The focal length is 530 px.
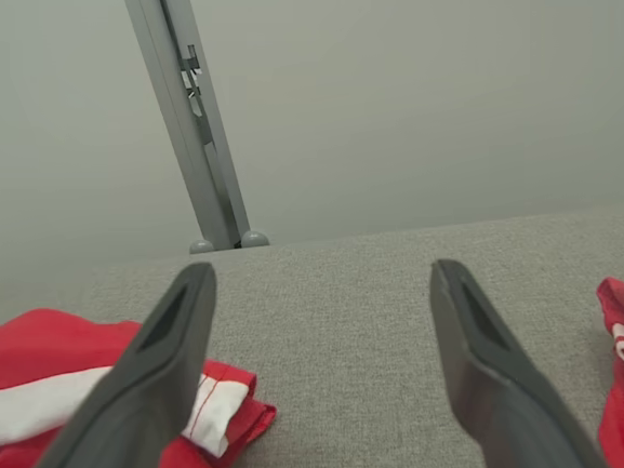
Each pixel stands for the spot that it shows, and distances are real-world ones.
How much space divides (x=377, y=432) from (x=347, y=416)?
0.055 ft

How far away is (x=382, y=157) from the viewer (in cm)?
68.3

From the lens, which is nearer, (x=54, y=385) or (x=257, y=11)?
(x=54, y=385)

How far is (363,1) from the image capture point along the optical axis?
1.936 ft

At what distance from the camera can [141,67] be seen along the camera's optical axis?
0.648 meters

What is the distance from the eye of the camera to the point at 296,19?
61.0 cm

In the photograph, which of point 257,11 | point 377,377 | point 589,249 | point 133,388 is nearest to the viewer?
point 133,388

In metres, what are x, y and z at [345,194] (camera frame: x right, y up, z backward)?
(0.045, 0.054, -0.715)

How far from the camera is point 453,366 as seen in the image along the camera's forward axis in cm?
8.8

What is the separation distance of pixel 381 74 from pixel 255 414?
1.575 feet

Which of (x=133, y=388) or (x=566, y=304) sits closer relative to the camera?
(x=133, y=388)

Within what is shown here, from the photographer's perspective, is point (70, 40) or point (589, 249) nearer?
point (589, 249)

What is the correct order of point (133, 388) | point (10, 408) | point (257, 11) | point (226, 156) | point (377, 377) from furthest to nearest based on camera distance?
point (226, 156) > point (257, 11) > point (377, 377) > point (10, 408) > point (133, 388)

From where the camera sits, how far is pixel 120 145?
2.305 feet

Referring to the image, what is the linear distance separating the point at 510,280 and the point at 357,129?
0.376 meters

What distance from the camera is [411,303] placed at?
12.94 inches

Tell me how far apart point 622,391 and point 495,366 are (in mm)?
195

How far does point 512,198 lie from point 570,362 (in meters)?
0.457

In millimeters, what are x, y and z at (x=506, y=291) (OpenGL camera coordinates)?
(118, -35, -327)

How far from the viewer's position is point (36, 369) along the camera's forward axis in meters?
0.236

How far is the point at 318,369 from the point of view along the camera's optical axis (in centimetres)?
28.7

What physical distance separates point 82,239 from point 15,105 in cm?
20.8

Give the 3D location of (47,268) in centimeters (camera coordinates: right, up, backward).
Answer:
(-40.0, -5.2, -81.0)
